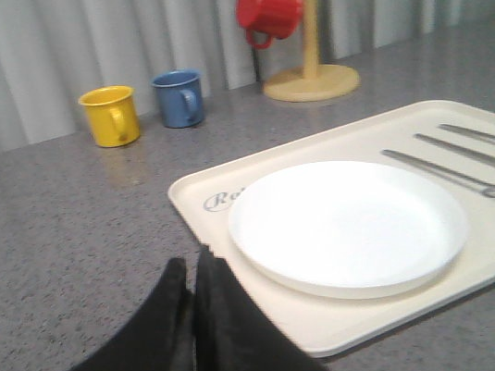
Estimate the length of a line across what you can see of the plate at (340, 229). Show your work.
True size ≈ 18.0 cm
Opposite edges: (228, 229), (467, 229)
Size in pixels = 467 - 228 = 239 px
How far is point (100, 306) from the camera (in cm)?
35.8
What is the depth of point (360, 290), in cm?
30.6
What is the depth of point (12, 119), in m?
0.704
